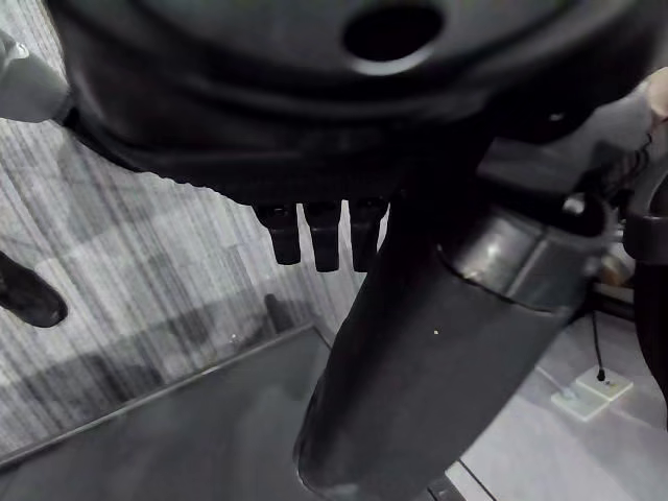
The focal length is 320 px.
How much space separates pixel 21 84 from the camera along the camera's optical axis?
10.92 inches

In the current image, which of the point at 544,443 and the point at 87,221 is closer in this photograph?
the point at 87,221

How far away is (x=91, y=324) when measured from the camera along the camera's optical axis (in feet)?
1.890

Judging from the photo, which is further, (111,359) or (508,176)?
(111,359)

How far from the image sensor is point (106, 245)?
0.554 meters

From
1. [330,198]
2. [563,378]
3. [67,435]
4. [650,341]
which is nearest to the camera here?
[330,198]

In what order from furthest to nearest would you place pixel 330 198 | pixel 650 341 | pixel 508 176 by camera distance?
pixel 650 341 > pixel 330 198 > pixel 508 176

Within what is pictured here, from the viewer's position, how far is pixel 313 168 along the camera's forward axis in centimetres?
6.5

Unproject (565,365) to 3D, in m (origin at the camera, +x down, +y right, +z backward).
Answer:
(0.250, 0.541, -0.780)

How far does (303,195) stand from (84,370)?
736 millimetres

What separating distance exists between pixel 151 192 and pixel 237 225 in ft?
0.500

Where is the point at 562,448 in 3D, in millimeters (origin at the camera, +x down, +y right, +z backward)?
(360, 423, -616)

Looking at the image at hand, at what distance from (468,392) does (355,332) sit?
3.0cm

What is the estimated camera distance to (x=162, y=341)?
632 millimetres

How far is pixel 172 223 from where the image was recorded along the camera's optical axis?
22.87 inches

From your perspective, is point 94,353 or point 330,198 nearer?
point 330,198

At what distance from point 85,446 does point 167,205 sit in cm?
40.5

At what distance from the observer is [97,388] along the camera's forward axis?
0.610 meters

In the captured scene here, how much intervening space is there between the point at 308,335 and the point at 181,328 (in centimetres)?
41.2

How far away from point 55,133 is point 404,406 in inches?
26.26

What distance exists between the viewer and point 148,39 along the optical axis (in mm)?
42

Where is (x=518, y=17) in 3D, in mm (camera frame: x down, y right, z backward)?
(-31, 21, -39)

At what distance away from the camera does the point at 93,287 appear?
22.13 inches
